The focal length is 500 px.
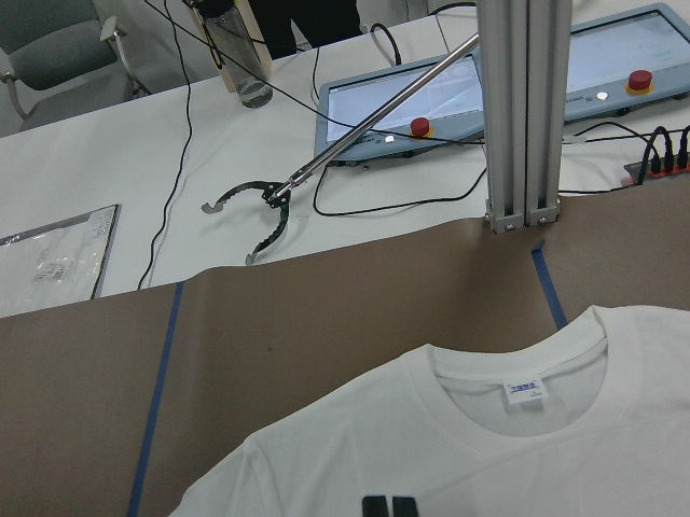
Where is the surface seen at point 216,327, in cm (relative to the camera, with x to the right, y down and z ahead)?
(-14.1, 7.7, 54.0)

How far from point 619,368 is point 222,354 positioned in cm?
36.7

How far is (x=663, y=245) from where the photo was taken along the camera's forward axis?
463 millimetres

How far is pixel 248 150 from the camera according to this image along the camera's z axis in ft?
3.044

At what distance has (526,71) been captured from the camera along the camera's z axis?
0.383 m

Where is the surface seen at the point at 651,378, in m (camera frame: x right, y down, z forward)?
(0.241, 0.096, 0.392)

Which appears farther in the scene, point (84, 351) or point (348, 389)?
point (84, 351)

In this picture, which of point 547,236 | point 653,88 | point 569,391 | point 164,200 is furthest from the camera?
point 164,200

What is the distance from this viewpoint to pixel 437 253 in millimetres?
525

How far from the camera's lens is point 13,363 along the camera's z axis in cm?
58.6

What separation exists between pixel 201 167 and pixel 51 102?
5.546 ft

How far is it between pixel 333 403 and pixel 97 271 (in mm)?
547

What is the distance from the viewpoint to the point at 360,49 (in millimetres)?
1051

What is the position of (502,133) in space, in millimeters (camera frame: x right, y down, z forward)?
(133, -106, 424)

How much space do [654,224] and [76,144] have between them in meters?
1.122

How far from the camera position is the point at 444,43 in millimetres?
977

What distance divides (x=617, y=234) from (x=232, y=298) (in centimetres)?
40.5

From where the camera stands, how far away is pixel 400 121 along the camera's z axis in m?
0.804

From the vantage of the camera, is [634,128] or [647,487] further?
[634,128]

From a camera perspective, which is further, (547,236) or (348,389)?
(547,236)

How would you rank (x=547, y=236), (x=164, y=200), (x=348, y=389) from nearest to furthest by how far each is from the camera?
(x=348, y=389) → (x=547, y=236) → (x=164, y=200)

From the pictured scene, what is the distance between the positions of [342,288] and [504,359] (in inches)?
7.08

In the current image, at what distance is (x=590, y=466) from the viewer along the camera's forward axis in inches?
14.37
